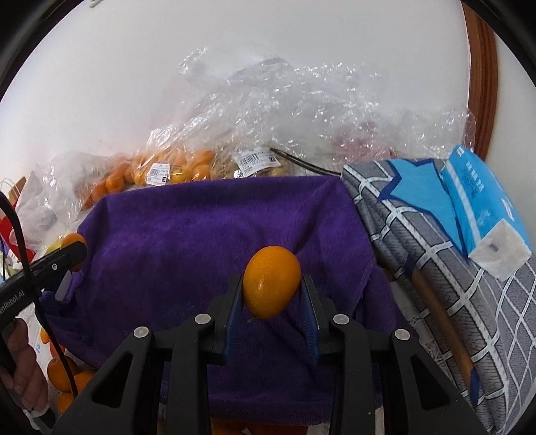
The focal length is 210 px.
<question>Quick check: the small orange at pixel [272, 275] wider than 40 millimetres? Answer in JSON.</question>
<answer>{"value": false}</answer>
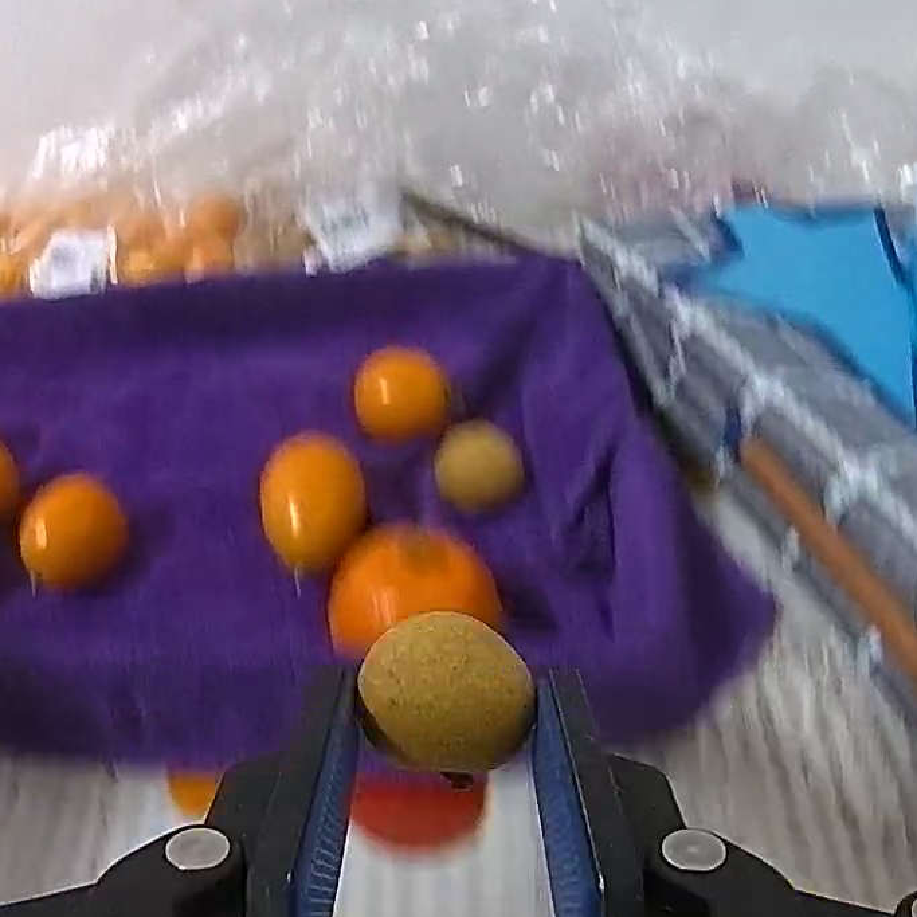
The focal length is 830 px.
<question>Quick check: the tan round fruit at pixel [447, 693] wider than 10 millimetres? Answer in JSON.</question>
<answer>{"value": true}</answer>
